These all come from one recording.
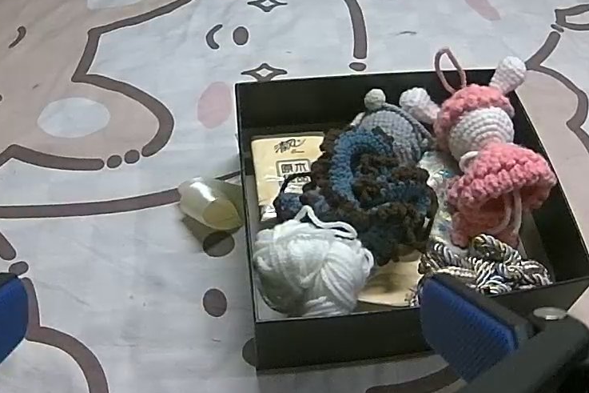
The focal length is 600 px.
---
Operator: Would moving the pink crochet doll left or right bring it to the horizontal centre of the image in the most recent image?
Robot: Left
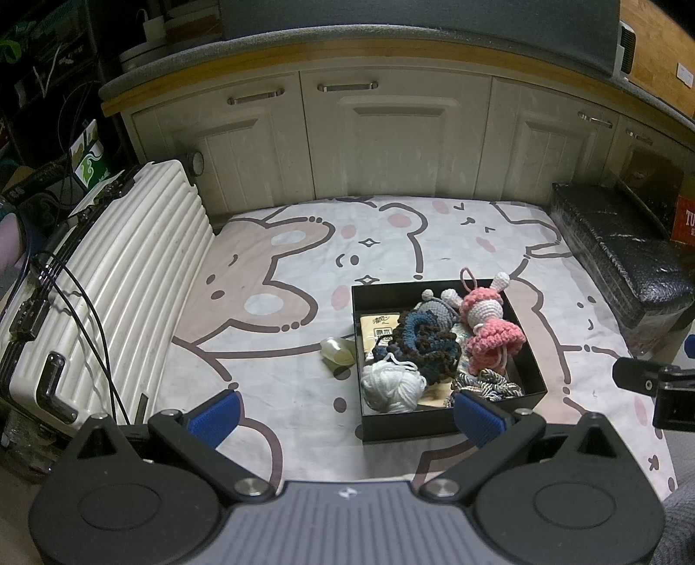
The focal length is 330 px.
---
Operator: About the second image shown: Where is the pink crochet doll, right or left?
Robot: Right
